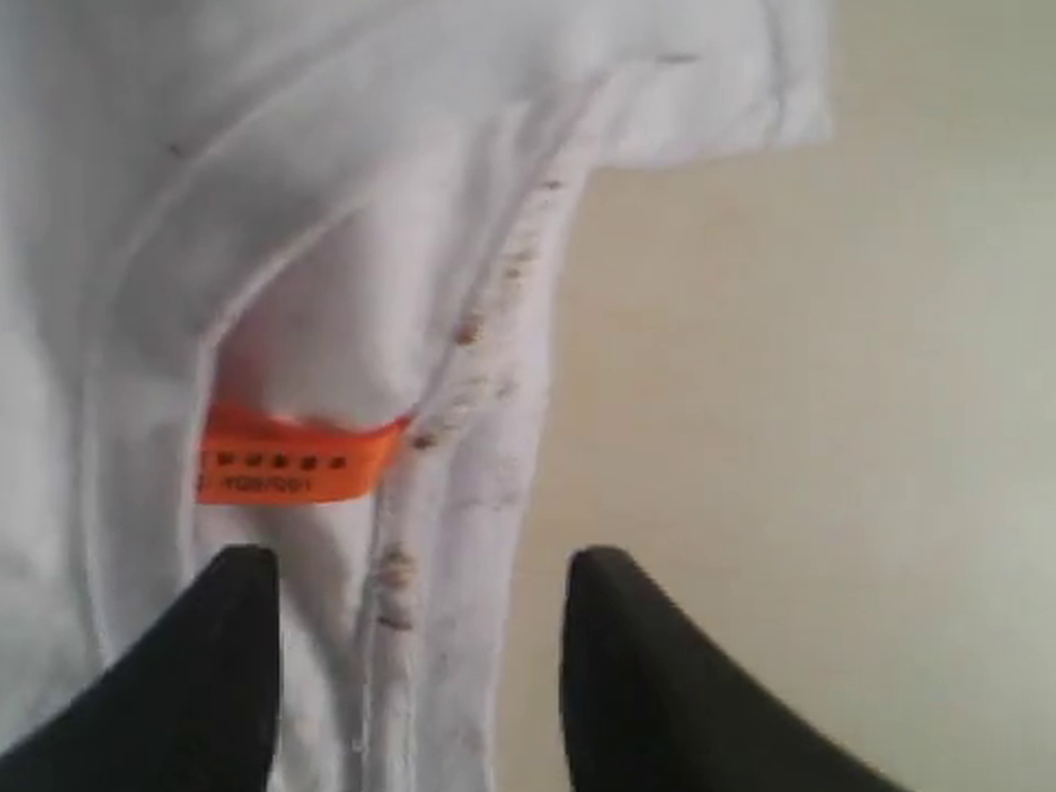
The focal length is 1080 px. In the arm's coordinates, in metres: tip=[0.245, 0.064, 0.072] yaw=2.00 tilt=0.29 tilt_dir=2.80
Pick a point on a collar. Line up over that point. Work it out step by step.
Collar: pixel (480, 333)
Going straight down, the gripper lands at: (323, 441)
Offset right in the picture ≈ 0.030 m
Offset up in the picture ≈ 0.018 m
Picture right, in the arm's axes = (cos(yaw), sin(yaw)) = (cos(2.00), sin(2.00)) = (-0.416, 0.909)
Picture up, in the arm's axes = (-sin(yaw), cos(yaw)) = (-0.909, -0.416)
Move = offset right × picture right + offset up × picture up = 0.030 × (-0.416, 0.909) + 0.018 × (-0.909, -0.416) = (-0.029, 0.020) m
Target = tip + move = (0.245, 0.064) + (-0.029, 0.020) = (0.216, 0.084) m
Length of the move = √((-0.029)² + 0.020²) = 0.035 m
Lined up to begin with (within 0.02 m)? 0.035 ≥ 0.02, so no
